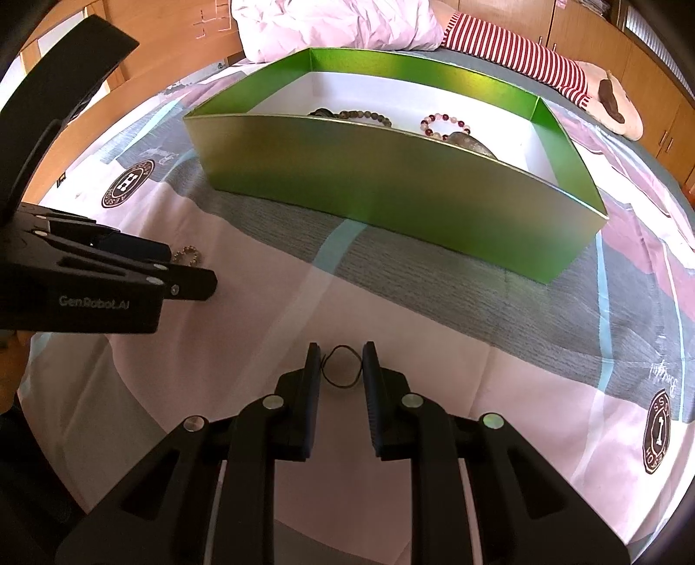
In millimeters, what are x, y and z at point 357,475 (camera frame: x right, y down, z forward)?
(7, 89, 101)

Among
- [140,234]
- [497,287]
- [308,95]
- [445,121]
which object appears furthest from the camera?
[308,95]

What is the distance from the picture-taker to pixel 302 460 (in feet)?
0.20

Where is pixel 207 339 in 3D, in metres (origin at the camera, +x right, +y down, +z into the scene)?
(-0.077, 0.032, 0.136)

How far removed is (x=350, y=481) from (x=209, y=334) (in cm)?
10.8

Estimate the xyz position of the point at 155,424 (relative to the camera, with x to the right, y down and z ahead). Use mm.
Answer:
(-107, 80, 109)

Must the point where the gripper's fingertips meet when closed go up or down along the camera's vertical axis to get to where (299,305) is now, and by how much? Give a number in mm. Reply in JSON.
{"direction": "up", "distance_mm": 24}

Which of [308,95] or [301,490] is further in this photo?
[308,95]

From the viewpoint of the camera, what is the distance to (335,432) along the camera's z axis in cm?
11.3

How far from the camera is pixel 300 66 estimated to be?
232 mm

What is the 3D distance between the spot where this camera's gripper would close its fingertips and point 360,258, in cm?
6.1

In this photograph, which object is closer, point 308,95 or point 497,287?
point 497,287

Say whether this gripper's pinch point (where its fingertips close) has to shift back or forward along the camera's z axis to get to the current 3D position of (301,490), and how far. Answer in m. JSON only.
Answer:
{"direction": "back", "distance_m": 0.032}

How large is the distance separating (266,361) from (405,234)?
0.374 feet

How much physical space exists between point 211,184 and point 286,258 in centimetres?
10.6

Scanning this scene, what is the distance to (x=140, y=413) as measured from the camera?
11.1 centimetres

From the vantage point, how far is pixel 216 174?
180 mm

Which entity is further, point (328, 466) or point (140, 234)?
point (140, 234)

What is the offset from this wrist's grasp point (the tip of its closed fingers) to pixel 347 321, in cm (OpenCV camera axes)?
(0.1, -1.6, 1.2)

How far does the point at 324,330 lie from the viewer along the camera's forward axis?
0.454 ft

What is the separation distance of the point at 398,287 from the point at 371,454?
3.58 inches

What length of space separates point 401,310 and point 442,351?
0.03 meters

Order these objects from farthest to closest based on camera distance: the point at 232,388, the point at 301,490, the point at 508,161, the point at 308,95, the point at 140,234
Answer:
the point at 308,95 → the point at 508,161 → the point at 140,234 → the point at 232,388 → the point at 301,490

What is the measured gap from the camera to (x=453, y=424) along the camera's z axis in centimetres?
6.9

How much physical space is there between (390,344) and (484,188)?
9.3cm

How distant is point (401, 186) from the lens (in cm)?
13.5

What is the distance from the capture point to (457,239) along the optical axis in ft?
0.50
